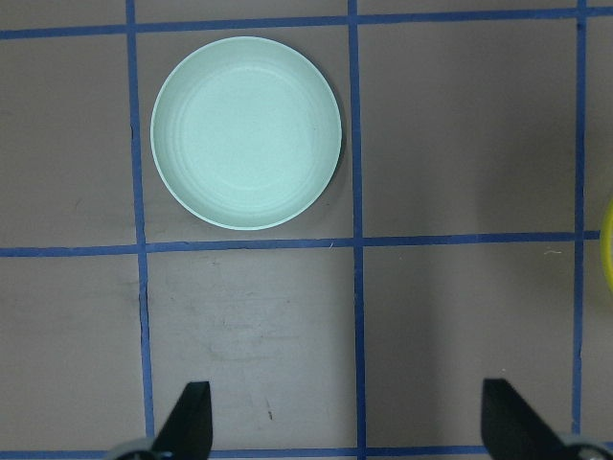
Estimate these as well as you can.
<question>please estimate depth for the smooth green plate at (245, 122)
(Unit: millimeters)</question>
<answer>484 millimeters.</answer>
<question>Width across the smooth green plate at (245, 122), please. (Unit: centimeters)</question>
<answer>20.0 centimeters.</answer>
